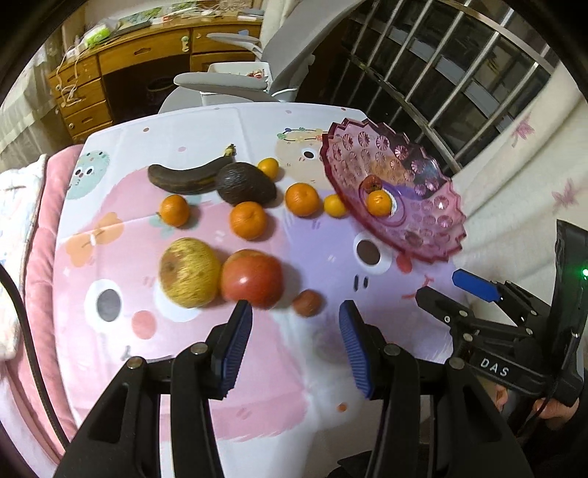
Operator: Taking the camera as the origin, where is the dark banana? Express it as x, y, z in cm along x forward, y right, z down.
Robot: 26.9, -14.0, -9.4
Operator: Camera-frame coordinates of the avocado (x forward, y right, z down), in cm?
Robot: 26.3, -5.7, -7.9
Operator: Using the camera axes x forward, y right, z down, what are the x, y, z coordinates of the small red date in cm?
Robot: 24.1, 1.6, 5.7
